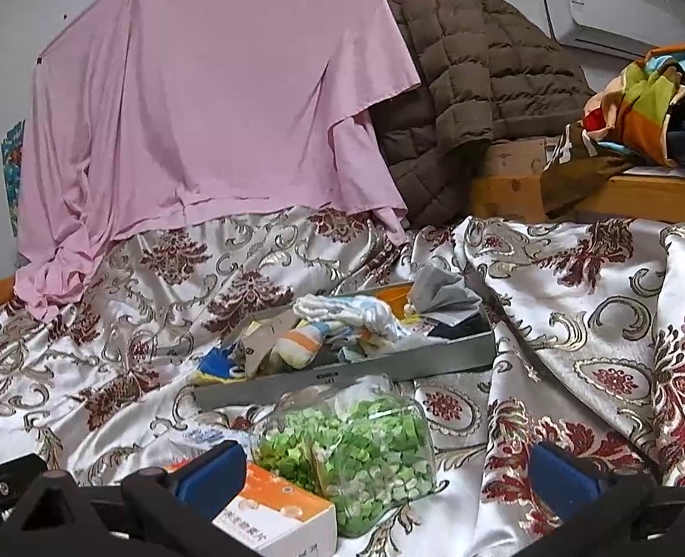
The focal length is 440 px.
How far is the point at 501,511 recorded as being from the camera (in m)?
0.22

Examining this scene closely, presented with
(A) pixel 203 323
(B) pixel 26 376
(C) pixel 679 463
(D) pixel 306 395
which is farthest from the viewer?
(A) pixel 203 323

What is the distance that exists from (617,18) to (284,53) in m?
1.34

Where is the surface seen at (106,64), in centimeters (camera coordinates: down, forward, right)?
(-69.5, 114.2, -75.4)

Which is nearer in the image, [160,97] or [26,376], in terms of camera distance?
[26,376]

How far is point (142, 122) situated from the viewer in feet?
3.90

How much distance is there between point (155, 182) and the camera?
120.6 cm

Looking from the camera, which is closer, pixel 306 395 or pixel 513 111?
pixel 306 395

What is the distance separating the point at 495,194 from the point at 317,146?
59.2 cm

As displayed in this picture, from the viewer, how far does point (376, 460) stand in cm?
29.9

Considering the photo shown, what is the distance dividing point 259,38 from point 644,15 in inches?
63.58

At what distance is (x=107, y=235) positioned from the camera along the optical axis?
112.0 cm

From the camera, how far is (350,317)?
1.501 feet

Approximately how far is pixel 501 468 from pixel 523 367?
0.514 feet

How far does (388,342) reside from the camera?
0.47m

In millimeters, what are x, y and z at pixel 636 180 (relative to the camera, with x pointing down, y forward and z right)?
(-146, 495, 388)

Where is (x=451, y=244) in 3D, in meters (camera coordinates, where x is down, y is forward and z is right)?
(-0.065, 0.803, 0.200)

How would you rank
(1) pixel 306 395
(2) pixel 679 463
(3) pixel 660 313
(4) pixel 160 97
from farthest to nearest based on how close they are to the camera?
(4) pixel 160 97, (1) pixel 306 395, (3) pixel 660 313, (2) pixel 679 463

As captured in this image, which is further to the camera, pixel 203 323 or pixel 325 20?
pixel 325 20

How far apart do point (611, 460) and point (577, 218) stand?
1.519ft

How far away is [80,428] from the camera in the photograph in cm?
41.7

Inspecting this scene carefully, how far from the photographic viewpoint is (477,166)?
0.94 meters

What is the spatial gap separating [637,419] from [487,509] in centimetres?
15.3
